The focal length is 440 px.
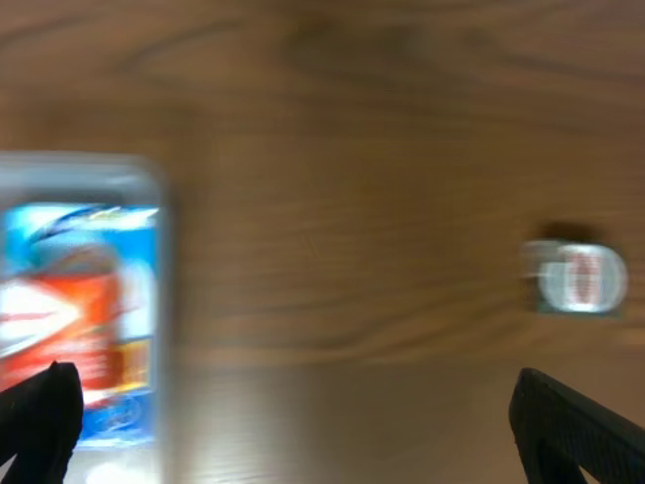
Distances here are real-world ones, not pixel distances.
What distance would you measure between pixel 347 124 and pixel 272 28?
10.0 centimetres

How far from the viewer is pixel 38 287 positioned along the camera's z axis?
0.293m

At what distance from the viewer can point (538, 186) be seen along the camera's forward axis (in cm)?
39.6

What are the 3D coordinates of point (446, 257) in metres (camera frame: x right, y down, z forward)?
(0.105, 0.013, 0.380)

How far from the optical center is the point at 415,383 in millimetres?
373

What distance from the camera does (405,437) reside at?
37.1cm

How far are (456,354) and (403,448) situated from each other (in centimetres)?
9.1

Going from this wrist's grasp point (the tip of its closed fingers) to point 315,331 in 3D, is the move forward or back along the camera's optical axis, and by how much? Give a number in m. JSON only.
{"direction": "forward", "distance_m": 0.265}

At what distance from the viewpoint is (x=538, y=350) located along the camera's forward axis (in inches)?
15.47

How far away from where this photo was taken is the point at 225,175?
34.9cm

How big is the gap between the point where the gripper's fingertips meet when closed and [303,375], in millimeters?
273

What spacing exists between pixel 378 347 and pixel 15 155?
1.075ft

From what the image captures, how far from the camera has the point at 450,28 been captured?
385 mm

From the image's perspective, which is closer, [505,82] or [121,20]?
[121,20]

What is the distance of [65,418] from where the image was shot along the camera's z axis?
0.285 feet

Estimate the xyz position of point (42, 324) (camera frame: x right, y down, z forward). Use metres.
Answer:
(-0.197, 0.058, 0.293)

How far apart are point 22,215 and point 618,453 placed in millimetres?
347

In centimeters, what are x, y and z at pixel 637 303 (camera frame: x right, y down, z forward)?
(28.5, 5.5, 41.1)

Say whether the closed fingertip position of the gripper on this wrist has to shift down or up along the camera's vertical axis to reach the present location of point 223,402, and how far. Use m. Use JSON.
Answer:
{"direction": "down", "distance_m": 0.095}

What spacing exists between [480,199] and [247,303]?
0.218 m

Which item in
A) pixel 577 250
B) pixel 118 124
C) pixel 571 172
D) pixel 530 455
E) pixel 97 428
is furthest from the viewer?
pixel 571 172

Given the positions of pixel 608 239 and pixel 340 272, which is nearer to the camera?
pixel 340 272

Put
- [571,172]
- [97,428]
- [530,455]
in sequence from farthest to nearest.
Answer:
1. [571,172]
2. [97,428]
3. [530,455]

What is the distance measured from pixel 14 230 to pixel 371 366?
0.291 m

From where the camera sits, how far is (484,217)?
387mm

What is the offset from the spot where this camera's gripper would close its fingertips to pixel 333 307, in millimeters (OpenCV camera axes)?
(15, 19, 268)

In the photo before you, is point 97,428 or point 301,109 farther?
point 301,109
